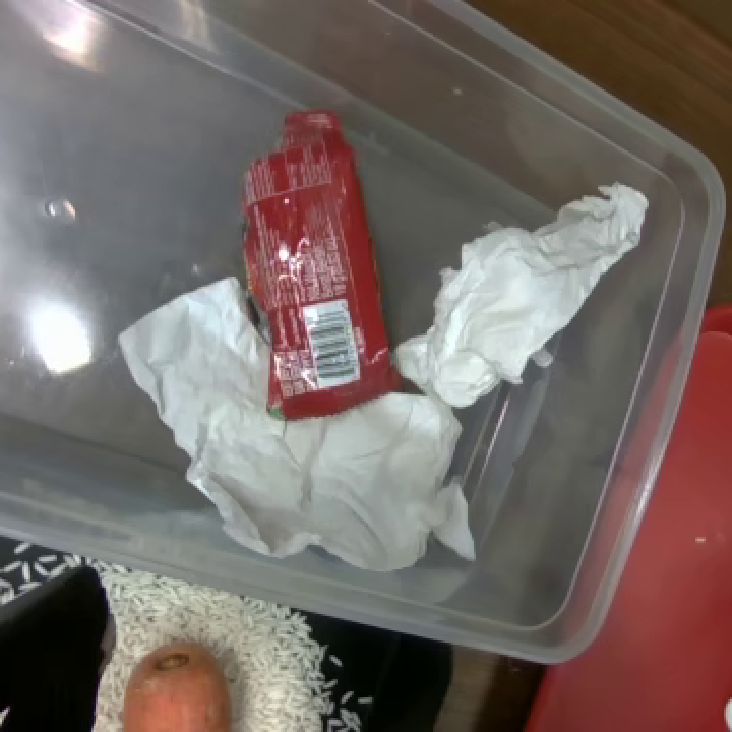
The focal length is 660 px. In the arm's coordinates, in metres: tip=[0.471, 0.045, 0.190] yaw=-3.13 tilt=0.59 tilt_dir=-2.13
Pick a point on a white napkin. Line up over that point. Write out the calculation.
White napkin: pixel (326, 480)
Spot straight below the gripper: (282, 471)
Offset right in the picture ≈ 0.019 m
Offset up in the picture ≈ -0.005 m
Picture right, in the arm's axes = (cos(yaw), sin(yaw)) = (cos(-3.13), sin(-3.13)) = (-1.000, -0.012)
Picture up, in the arm's axes = (-sin(yaw), cos(yaw)) = (0.012, -1.000)
Move = offset right · picture right + offset up · picture up = 0.019 · (-1.000, -0.012) + (-0.005) · (0.012, -1.000) = (-0.019, 0.005) m
Target = tip + move = (0.471, 0.045) + (-0.019, 0.005) = (0.452, 0.050) m
Length of the move = √((-0.019)² + 0.005²) = 0.01965 m
Lined up before moving (within 0.02 m)? 0.01965 < 0.02, so yes
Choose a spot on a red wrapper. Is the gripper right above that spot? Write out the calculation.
Red wrapper: pixel (308, 247)
Spot straight below the gripper: (282, 471)
Offset right in the picture ≈ 0.008 m
Offset up in the picture ≈ 0.085 m
Picture right, in the arm's axes = (cos(yaw), sin(yaw)) = (cos(-3.13), sin(-3.13)) = (-1.000, -0.012)
Picture up, in the arm's axes = (-sin(yaw), cos(yaw)) = (0.012, -1.000)
Move = offset right · picture right + offset up · picture up = 0.008 · (-1.000, -0.012) + 0.085 · (0.012, -1.000) = (-0.007, -0.085) m
Target = tip + move = (0.471, 0.045) + (-0.007, -0.085) = (0.464, -0.040) m
Length of the move = √((-0.007)² + (-0.085)²) = 0.085 m
Lined up (within 0.02 m)? 0.085 ≥ 0.02, so no
